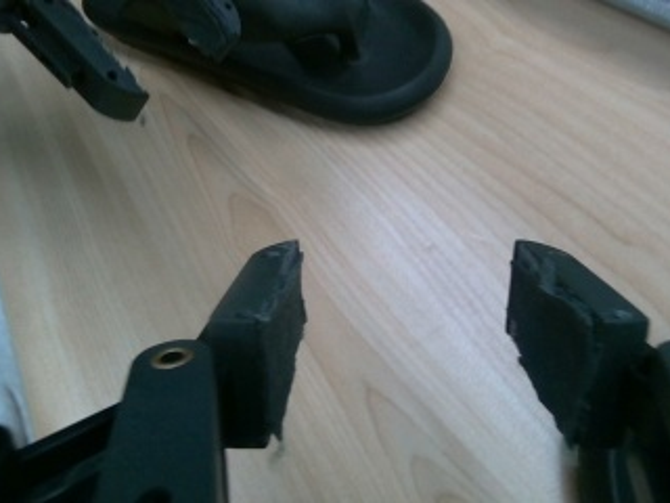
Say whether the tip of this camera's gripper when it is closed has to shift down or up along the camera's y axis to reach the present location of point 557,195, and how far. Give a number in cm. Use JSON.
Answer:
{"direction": "up", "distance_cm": 3.3}

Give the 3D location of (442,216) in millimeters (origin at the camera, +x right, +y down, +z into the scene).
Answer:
(52, -17, 216)

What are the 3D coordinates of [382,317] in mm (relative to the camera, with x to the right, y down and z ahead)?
(21, 29, 197)

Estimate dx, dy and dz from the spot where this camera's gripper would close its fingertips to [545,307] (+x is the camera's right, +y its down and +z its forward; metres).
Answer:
(0.022, 0.004, -0.030)

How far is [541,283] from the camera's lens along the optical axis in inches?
3.27

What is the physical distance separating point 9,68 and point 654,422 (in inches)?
17.66

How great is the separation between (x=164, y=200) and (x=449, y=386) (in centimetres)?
18.1

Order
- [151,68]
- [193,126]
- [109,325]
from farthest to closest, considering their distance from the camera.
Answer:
[151,68]
[193,126]
[109,325]

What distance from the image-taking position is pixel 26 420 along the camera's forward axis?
0.213m

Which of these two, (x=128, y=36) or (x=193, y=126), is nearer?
(x=193, y=126)

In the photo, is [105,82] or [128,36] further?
[128,36]

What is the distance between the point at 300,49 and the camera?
0.273 meters

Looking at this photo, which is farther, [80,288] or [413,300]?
[80,288]

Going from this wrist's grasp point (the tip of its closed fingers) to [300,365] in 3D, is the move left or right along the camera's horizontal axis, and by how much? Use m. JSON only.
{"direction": "left", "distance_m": 0.032}

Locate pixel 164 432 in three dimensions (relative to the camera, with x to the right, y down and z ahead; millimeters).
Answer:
(-21, 22, 57)

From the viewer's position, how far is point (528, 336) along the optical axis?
0.290 feet

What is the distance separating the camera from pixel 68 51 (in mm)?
156

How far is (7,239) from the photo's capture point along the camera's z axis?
269 mm

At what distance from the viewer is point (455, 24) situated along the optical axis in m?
0.286

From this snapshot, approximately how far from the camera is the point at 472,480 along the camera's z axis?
159mm

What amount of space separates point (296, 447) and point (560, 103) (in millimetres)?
215

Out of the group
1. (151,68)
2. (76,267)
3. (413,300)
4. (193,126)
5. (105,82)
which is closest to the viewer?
(105,82)

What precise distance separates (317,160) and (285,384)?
182mm

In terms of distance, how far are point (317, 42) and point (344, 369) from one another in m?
0.193

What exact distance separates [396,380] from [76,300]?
6.52 inches

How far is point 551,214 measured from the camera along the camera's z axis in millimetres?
204

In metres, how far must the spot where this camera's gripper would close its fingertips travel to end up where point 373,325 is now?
0.089
